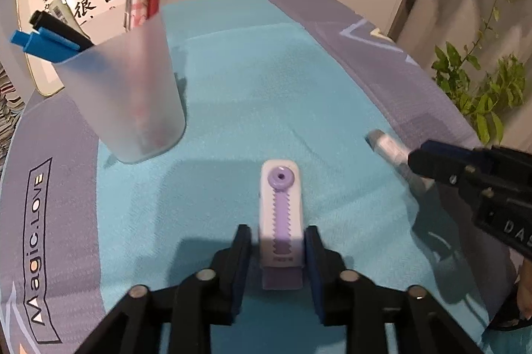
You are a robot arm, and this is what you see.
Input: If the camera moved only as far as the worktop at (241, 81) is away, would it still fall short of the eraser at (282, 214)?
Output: No
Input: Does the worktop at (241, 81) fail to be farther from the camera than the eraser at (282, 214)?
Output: No
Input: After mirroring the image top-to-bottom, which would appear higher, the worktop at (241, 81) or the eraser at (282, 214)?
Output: The eraser
